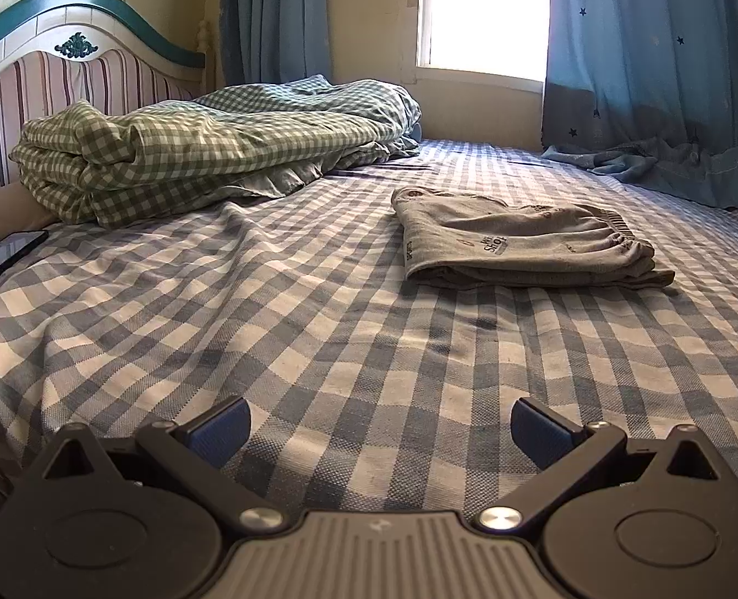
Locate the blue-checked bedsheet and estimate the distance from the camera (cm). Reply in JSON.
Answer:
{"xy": [278, 327], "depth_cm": 24.0}

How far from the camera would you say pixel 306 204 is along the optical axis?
0.538 m

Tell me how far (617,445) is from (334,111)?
941 millimetres

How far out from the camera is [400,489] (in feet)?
0.481

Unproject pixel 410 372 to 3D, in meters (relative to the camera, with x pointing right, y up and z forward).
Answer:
(0.022, -0.038, 0.214)

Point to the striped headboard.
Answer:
(47, 80)

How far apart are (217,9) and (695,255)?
5.815ft

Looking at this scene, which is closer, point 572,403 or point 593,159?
point 572,403

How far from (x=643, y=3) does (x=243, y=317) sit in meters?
1.767

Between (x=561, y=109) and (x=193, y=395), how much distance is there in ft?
5.037

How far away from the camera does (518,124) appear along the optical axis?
1.344 meters

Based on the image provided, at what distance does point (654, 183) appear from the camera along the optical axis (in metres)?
0.994

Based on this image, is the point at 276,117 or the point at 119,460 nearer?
the point at 119,460

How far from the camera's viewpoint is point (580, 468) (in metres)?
0.070

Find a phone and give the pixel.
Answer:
[0,258]

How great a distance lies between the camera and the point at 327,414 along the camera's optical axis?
0.604 feet

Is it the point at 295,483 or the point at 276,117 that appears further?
the point at 276,117

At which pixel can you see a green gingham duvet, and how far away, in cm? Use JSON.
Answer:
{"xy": [212, 151], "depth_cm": 49.1}

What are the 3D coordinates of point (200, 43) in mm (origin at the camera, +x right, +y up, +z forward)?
(-701, 1052, 1335)

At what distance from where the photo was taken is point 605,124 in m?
1.259

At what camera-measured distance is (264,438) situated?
0.163 metres
